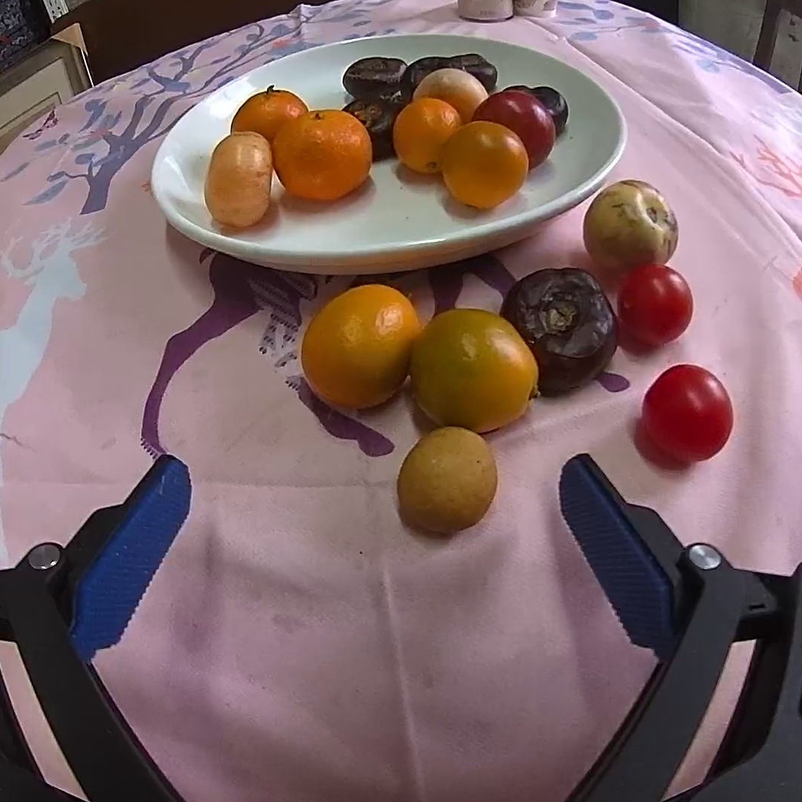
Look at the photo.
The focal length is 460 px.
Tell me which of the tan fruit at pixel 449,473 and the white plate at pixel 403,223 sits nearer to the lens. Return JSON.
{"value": "tan fruit"}
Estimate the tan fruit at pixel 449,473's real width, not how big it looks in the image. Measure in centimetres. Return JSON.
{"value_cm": 2.6}
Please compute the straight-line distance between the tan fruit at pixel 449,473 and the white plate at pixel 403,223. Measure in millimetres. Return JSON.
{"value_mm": 120}
